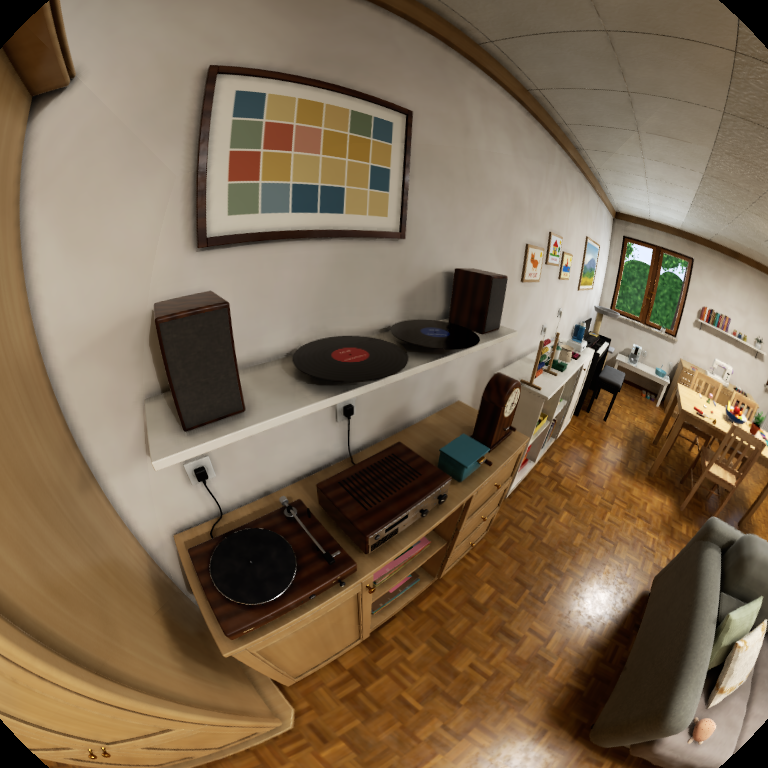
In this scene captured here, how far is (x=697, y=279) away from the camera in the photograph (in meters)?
2.54

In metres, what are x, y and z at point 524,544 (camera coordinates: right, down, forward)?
(0.890, 1.017, 1.623)

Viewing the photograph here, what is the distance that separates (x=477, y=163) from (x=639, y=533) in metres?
2.61

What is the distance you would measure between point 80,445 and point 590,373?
3723 mm

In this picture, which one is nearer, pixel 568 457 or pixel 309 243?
pixel 309 243

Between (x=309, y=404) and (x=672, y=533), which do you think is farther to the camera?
(x=672, y=533)

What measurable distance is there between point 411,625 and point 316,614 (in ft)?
2.82

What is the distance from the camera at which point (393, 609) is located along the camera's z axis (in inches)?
48.36

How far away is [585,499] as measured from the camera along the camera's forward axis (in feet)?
6.29

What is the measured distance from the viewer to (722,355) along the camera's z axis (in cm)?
247.3

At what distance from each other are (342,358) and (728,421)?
11.262 ft

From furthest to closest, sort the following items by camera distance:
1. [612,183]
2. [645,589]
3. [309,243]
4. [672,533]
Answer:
[612,183] → [672,533] → [645,589] → [309,243]

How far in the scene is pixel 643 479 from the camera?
6.678 ft

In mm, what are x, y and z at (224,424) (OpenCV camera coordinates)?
(-313, 79, 544)

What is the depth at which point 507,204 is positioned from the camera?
1.28 meters

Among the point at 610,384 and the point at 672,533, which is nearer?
the point at 672,533

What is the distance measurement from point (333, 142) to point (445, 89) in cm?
60.3

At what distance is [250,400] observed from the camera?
2.060ft

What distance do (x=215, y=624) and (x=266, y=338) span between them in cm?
78.6

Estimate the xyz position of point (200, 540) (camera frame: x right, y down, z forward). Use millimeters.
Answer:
(-571, 487, 751)

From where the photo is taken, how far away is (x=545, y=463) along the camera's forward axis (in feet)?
7.59

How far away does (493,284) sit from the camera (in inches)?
40.81

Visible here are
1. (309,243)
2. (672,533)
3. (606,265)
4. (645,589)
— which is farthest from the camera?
(606,265)
